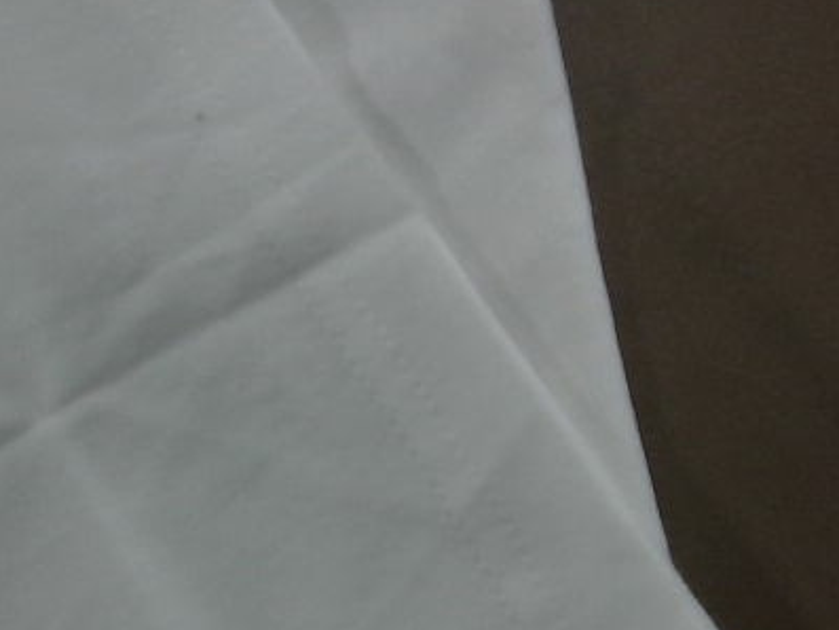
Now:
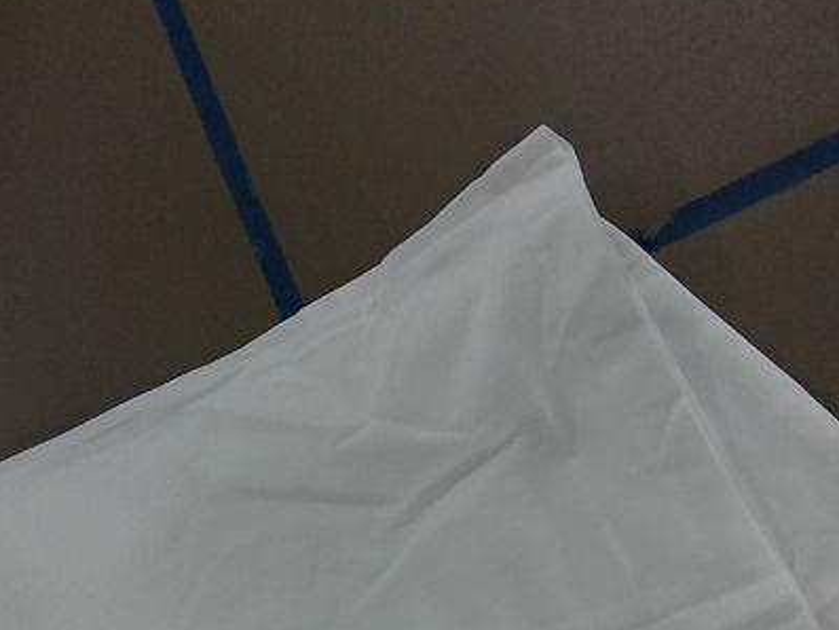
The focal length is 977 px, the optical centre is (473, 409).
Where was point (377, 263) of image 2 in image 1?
out of view
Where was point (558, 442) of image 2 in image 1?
out of view
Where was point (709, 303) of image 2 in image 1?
out of view
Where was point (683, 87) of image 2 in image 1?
out of view
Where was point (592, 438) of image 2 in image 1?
out of view
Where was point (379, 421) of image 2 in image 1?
out of view
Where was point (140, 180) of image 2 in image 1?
out of view
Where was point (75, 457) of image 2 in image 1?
out of view
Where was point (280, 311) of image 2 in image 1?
out of view
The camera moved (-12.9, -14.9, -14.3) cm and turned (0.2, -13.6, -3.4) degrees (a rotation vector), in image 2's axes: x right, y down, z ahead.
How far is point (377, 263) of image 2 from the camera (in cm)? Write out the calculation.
In image 1: out of view, so can't triangulate
Depth by eye: about 35.7 cm
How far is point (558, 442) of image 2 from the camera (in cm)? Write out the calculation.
In image 1: out of view, so can't triangulate
Depth by eye: about 33.0 cm
